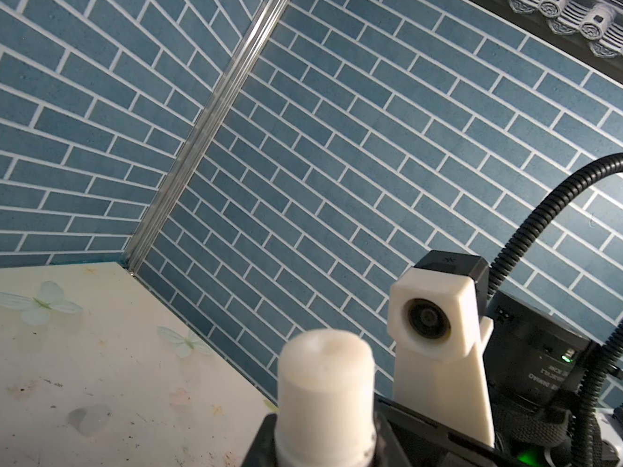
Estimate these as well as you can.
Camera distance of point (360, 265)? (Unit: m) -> 0.654 m
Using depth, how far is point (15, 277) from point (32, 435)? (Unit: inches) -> 11.0 in
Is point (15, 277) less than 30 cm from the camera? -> no
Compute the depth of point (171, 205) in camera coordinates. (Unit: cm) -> 76.3 cm
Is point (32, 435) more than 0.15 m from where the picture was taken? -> yes
